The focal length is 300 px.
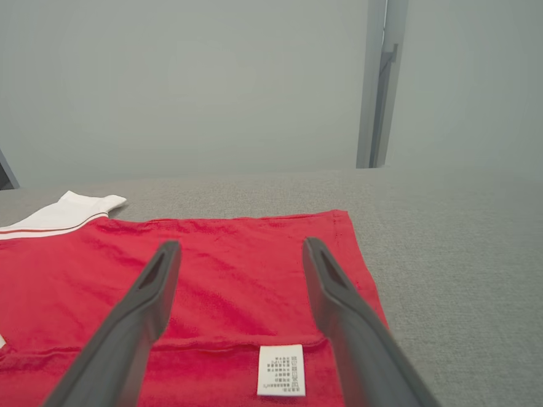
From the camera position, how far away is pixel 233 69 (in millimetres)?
656

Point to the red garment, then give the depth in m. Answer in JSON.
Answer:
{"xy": [237, 283], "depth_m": 0.239}

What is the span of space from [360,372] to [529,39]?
2.646ft

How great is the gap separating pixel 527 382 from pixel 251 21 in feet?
2.175

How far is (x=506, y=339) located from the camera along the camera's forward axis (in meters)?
0.202

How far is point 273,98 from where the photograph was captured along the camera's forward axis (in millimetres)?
685

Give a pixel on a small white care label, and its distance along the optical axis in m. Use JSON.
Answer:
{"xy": [280, 369], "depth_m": 0.171}

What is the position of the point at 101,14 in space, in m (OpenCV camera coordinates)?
(-0.351, -0.392, 0.604)

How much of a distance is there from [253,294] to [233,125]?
0.551 meters

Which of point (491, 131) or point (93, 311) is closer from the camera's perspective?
point (93, 311)

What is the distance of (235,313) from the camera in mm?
214

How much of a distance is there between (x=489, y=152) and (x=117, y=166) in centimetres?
89.9

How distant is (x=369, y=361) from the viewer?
6.5cm

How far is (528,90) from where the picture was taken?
669 millimetres

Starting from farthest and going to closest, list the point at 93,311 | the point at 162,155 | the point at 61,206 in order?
the point at 162,155 → the point at 61,206 → the point at 93,311

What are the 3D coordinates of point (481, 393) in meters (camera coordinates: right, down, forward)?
(0.118, 0.107, 0.173)

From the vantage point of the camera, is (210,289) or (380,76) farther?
(380,76)

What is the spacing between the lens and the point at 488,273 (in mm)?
252

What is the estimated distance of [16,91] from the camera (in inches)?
26.67
